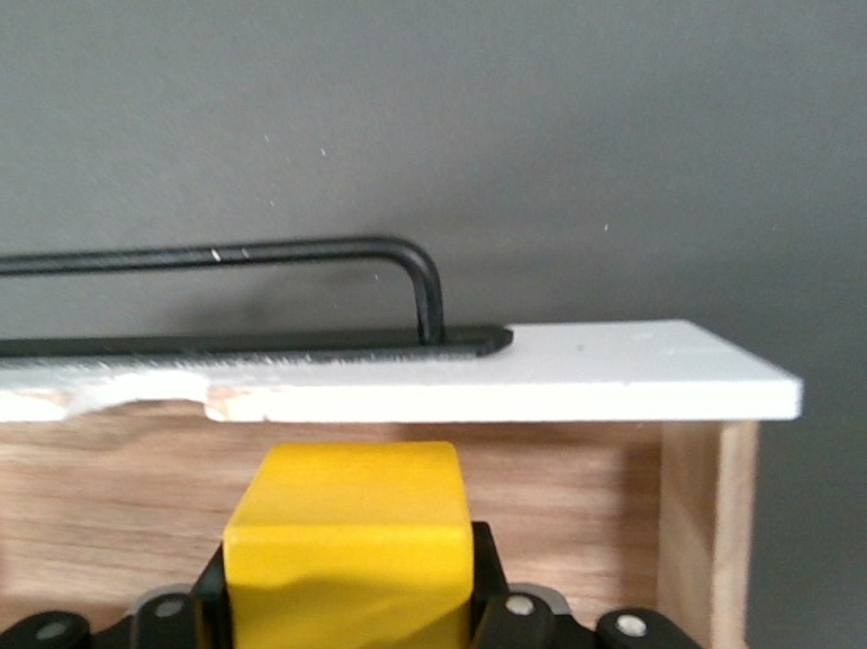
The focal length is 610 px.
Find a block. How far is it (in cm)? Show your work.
Location: (349, 545)
Edges: (229, 581), (471, 581)
Apparent size = 471 - 229 = 242 px
Physical size ≈ 4.9 cm
Distance from the camera = focal length × physical size / apparent size = 610 × 4.9 / 242 = 12.4 cm
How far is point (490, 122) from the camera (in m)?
0.305
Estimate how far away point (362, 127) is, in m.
0.313
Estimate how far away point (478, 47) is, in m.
0.298
